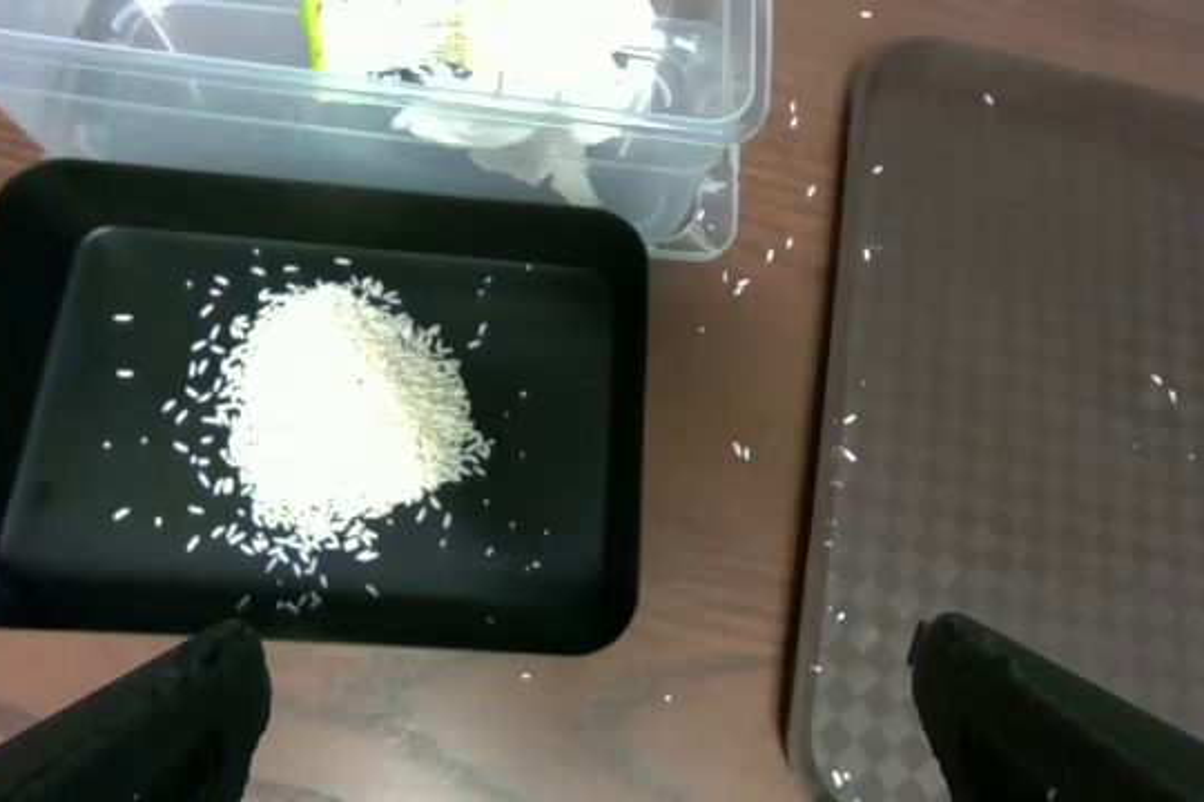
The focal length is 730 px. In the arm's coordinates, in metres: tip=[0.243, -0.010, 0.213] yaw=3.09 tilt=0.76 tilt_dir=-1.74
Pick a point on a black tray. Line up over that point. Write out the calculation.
Black tray: pixel (117, 237)
Where the gripper would land: (518, 630)
Offset right in the picture ≈ -0.191 m
Offset up in the picture ≈ 0.168 m
Picture right, in the arm's axes = (cos(yaw), sin(yaw)) = (cos(3.09), sin(3.09)) = (-0.999, 0.052)
Picture up, in the arm's axes = (-sin(yaw), cos(yaw)) = (-0.052, -0.999)
Move = offset right × picture right + offset up × picture up = -0.191 × (-0.999, 0.052) + 0.168 × (-0.052, -0.999) = (0.182, -0.178) m
New position = tip + move = (0.243, -0.010) + (0.182, -0.178) = (0.425, -0.188) m
Distance to move = √(0.182² + (-0.178)²) = 0.255 m
Lined up to begin with (within 0.02 m)? 0.255 ≥ 0.02, so no
